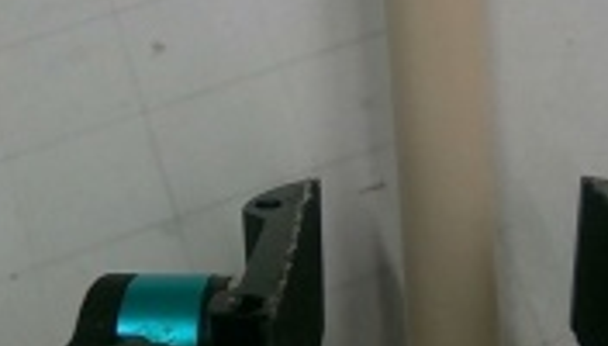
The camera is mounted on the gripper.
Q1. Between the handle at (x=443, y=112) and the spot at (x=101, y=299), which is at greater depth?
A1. handle at (x=443, y=112)

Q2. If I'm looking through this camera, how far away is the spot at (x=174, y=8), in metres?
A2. 0.134

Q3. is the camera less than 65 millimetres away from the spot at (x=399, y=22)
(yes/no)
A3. no

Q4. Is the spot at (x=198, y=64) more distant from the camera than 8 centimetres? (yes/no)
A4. yes

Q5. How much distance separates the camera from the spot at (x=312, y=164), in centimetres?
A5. 12.3

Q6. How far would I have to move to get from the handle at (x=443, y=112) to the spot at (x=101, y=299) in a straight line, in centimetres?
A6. 6.4

